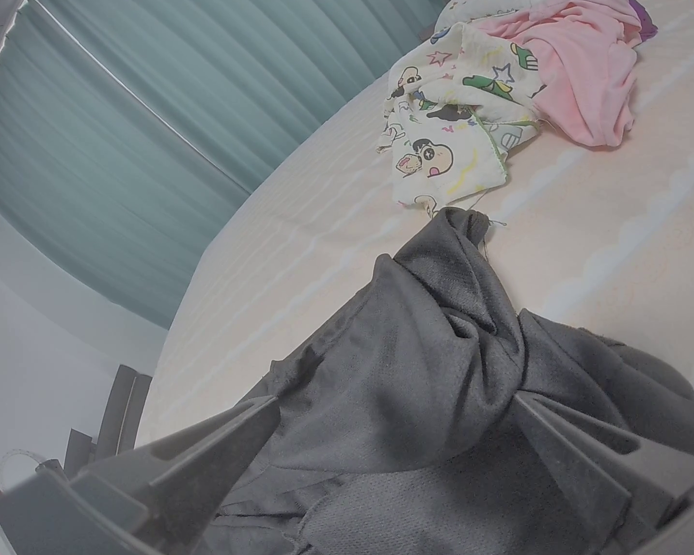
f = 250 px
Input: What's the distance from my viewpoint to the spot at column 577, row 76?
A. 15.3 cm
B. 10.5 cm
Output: B. 10.5 cm
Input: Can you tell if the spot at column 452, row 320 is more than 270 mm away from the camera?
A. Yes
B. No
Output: B. No
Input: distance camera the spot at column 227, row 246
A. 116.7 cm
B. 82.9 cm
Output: B. 82.9 cm
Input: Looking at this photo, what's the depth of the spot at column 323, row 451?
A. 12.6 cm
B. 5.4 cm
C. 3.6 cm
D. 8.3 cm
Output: A. 12.6 cm
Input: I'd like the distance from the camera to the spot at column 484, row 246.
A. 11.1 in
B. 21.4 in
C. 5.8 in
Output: C. 5.8 in
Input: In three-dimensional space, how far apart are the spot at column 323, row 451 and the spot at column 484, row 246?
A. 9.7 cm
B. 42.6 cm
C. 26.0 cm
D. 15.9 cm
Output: D. 15.9 cm
